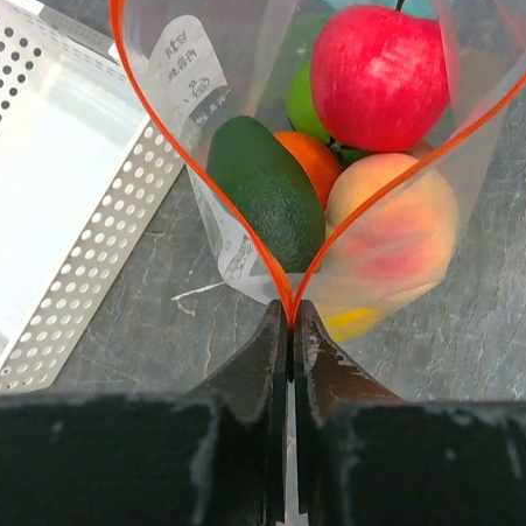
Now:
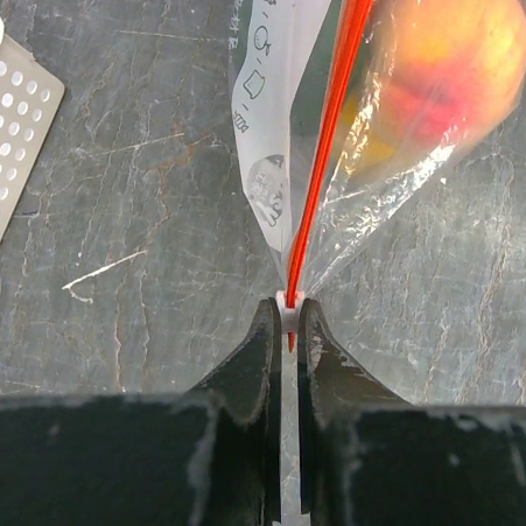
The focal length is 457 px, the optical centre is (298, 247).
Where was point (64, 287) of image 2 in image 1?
[173, 298]
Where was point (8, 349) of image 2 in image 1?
[120, 343]
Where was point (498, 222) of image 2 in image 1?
out of view
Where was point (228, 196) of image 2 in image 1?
hidden
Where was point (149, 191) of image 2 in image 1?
hidden
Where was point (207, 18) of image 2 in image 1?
hidden
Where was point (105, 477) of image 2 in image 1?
on the gripper
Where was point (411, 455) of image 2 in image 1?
on the gripper
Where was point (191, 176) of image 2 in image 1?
hidden
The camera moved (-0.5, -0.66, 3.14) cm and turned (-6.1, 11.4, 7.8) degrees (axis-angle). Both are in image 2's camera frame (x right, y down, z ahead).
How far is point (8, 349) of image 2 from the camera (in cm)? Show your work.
Same point in image 1: (120, 343)
Lens distortion: small
With the camera's turn undone = (120, 343) rotated by (6.1, -11.4, -7.8) degrees = (24, 332)
Disparity in y = 332 − 349 = -17 px
Pixels from centre = 332 − 247 = 85 px
Depth = (focal length × move down − pixels from centre × move ahead) / disparity = (457 × (-0.66) − 85 × 3.14) / (-17) = (-301.62 − 266.9) / (-17) = -568.52 / (-17) = 33.4 cm
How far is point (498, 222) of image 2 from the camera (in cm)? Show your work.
Same point in image 1: out of view, so can't triangulate
Estimated depth ≈ 31.6 cm
